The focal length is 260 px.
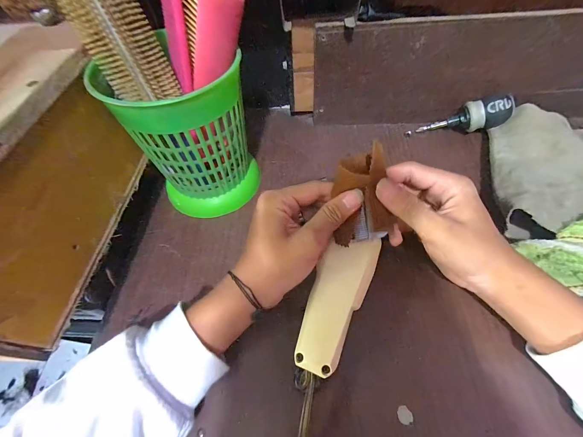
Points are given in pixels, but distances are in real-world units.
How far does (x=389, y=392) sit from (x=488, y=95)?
378 mm

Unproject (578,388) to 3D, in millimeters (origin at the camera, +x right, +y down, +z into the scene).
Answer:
(210, 124, 188)

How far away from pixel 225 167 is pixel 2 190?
158 millimetres

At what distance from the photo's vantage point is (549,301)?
0.18m

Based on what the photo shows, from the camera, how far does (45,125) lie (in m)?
0.18

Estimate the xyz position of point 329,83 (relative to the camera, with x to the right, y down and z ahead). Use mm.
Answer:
(49, -176, 335)

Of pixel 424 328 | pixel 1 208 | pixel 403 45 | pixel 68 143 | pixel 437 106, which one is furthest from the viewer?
pixel 437 106

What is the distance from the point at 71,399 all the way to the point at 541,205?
406 millimetres

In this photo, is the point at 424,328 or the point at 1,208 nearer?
the point at 1,208

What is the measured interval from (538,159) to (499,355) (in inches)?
8.68

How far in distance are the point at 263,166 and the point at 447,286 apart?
0.829 feet

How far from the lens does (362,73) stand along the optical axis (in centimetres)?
32.0

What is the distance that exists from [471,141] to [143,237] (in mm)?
439

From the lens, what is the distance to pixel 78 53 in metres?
0.21

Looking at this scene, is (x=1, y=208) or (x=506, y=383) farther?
(x=506, y=383)

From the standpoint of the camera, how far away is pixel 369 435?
19.4 centimetres

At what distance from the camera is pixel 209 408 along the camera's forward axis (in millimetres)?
206

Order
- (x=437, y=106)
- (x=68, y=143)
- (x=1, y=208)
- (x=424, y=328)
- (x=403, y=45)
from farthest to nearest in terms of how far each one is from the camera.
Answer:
1. (x=437, y=106)
2. (x=403, y=45)
3. (x=424, y=328)
4. (x=68, y=143)
5. (x=1, y=208)

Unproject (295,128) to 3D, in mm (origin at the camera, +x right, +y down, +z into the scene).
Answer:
(6, -136, 391)

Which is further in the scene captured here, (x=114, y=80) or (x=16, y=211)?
(x=114, y=80)

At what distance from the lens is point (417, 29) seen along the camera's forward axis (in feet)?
0.91

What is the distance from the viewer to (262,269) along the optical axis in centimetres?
18.4

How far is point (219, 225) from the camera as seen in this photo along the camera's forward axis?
30.3 cm
